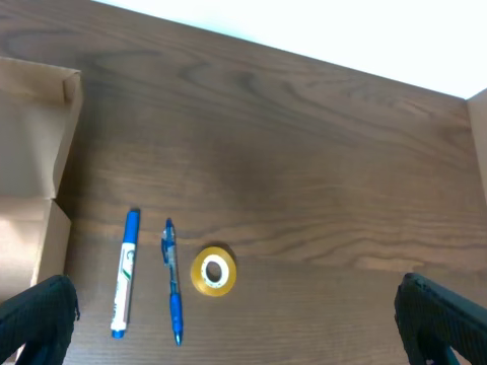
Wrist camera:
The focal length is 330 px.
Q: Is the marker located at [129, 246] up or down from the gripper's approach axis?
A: down
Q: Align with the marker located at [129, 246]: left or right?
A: left
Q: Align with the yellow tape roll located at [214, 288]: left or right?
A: left
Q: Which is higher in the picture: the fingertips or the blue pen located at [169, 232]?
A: the blue pen located at [169, 232]
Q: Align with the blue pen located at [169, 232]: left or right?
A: left
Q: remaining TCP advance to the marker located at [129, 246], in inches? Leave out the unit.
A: 9.6
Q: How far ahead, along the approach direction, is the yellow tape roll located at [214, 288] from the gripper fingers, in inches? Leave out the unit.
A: 9.1
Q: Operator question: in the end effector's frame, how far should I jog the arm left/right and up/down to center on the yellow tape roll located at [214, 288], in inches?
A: left: 1.0 / down: 8.2
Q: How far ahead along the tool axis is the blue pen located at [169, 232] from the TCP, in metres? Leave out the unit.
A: 0.275
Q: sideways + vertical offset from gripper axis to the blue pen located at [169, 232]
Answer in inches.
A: left: 3.2 / down: 6.2
